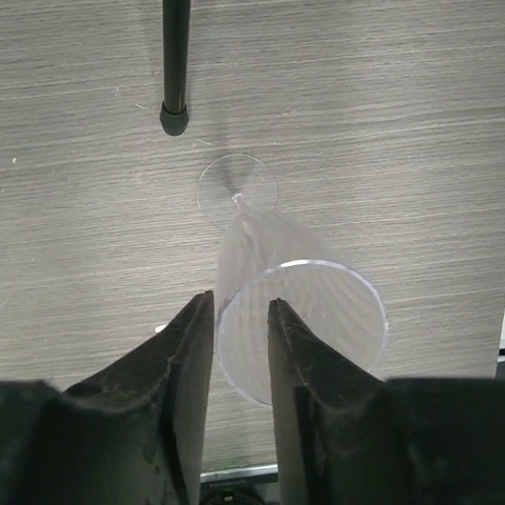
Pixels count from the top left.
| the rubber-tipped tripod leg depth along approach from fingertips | 0.175 m. |
